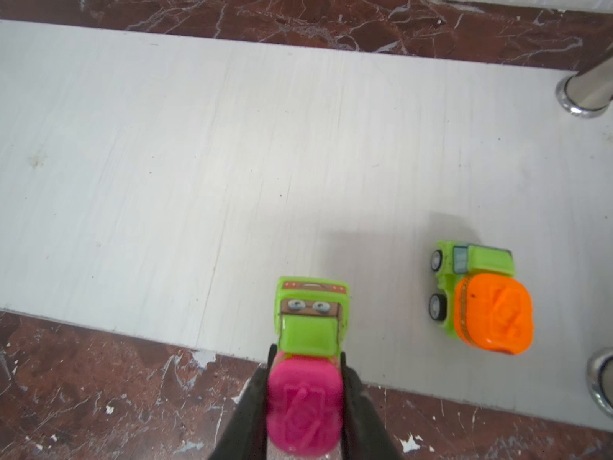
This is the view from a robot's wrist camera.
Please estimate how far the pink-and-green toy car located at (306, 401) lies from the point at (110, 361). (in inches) 7.9 inches
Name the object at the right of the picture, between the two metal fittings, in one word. Car
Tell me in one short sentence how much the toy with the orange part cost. I can't tell what that toy cost from the photo.
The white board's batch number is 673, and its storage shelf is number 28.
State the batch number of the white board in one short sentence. The white board's batch number is 673.
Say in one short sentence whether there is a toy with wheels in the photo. Yes, there is a toy with wheels in the photo.
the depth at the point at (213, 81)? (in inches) 7.3 inches
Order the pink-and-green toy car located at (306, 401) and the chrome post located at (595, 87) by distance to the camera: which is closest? the pink-and-green toy car
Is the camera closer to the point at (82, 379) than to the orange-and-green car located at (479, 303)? no
